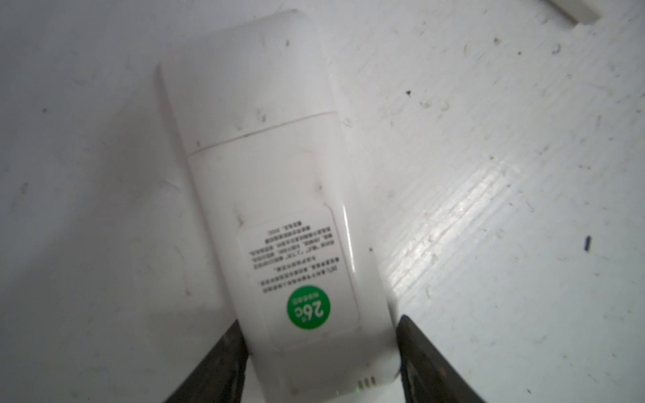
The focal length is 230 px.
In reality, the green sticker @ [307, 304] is 0.015 m wide.
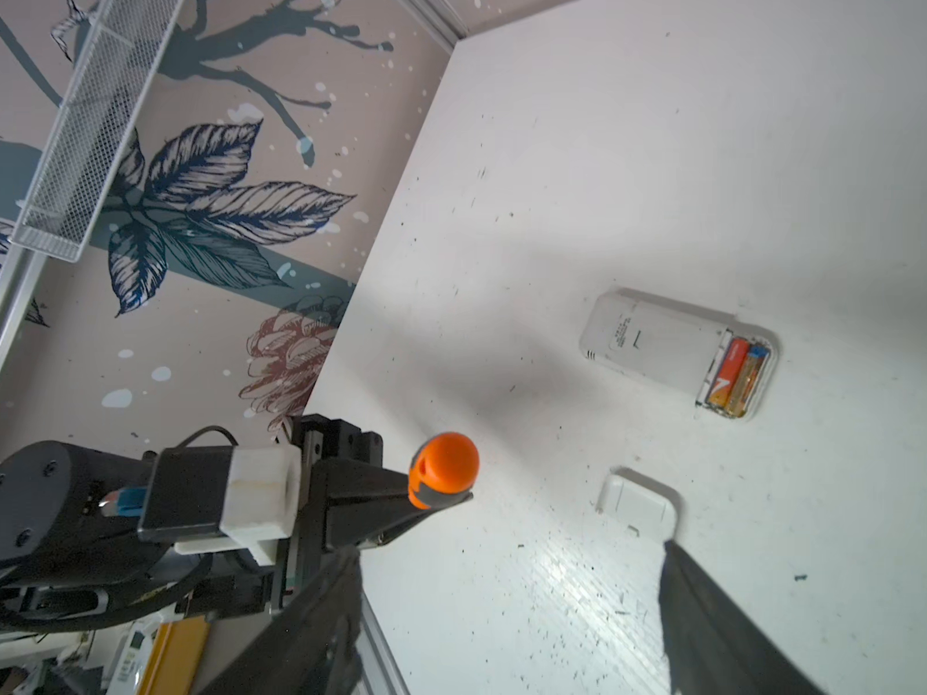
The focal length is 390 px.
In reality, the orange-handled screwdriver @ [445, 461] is 0.026 m wide.
